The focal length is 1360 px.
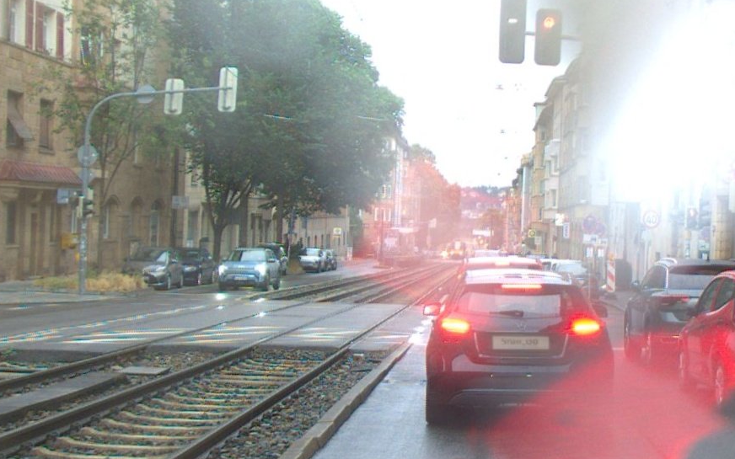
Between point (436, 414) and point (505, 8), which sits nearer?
point (436, 414)

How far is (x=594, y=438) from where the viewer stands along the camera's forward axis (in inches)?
469

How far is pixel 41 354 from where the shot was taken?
19.7 meters

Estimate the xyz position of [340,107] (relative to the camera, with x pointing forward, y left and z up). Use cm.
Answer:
(6826, 126, 576)

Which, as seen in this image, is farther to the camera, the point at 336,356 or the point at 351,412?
the point at 336,356

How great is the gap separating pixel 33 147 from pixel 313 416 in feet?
126

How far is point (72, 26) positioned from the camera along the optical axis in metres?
53.5

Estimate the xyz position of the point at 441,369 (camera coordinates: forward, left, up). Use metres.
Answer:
(12.35, -0.67, -1.21)

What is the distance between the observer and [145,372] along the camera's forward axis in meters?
17.7

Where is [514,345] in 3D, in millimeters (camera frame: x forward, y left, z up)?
(12288, -1331, -1010)

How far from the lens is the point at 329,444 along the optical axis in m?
11.3

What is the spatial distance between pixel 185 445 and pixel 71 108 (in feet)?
114

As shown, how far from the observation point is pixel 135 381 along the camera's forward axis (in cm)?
1663

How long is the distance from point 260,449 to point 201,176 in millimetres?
53127

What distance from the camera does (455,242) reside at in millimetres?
12351

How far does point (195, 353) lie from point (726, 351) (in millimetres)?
9851

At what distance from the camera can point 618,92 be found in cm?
6341

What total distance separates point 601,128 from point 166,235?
82.2 feet

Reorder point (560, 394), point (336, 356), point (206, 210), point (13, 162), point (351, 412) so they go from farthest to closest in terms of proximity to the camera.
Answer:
point (206, 210) > point (13, 162) > point (336, 356) > point (351, 412) > point (560, 394)

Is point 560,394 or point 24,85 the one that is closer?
point 560,394

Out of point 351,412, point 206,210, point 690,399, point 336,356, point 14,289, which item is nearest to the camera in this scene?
point 351,412

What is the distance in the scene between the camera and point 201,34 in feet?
205

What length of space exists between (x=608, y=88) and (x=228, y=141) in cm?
2502
